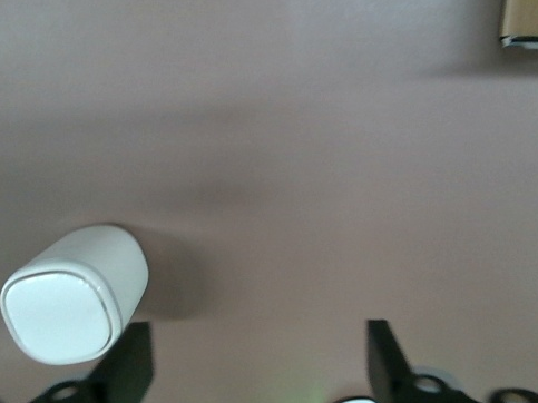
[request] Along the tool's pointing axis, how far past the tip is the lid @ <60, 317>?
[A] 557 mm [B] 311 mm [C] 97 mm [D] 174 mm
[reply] B
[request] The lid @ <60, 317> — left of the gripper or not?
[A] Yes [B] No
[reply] A
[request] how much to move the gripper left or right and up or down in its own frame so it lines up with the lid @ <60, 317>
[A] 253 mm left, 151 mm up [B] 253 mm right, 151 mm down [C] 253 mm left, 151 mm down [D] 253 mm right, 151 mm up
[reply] C
